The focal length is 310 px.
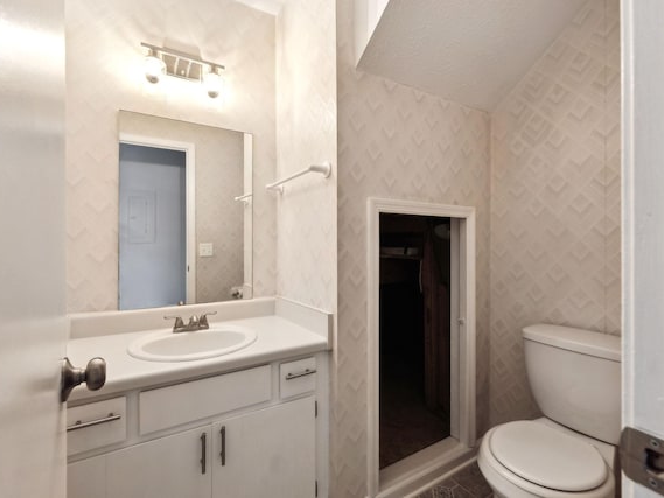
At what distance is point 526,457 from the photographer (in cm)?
123

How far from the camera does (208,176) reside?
5.77 ft

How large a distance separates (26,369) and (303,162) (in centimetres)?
144

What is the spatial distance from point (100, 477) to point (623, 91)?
1.55 metres

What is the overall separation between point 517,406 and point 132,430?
1936 millimetres

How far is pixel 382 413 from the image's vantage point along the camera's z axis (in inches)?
88.9

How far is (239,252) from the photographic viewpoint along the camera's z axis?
6.04ft

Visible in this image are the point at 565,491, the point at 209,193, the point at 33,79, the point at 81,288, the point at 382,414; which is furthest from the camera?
the point at 382,414

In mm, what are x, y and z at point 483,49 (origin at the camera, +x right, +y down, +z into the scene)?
(743, -983, 1578)

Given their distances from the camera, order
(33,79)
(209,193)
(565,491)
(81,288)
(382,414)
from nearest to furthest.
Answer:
(33,79)
(565,491)
(81,288)
(209,193)
(382,414)

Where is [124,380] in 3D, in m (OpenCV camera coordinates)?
(-0.68, 0.43, 0.99)

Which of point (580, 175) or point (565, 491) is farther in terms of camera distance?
point (580, 175)

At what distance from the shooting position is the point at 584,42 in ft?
5.23

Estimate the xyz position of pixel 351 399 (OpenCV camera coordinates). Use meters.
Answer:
(0.09, 0.68, 1.43)

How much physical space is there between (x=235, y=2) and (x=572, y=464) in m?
2.72

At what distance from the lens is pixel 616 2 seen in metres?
1.47

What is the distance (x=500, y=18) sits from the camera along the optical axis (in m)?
1.46

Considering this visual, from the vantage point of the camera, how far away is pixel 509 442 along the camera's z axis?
132 centimetres

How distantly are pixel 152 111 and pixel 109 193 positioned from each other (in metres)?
0.48

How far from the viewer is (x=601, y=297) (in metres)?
1.55

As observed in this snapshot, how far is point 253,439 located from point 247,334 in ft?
1.42

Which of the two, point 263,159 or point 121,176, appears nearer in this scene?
point 121,176

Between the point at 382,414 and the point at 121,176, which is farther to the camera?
the point at 382,414
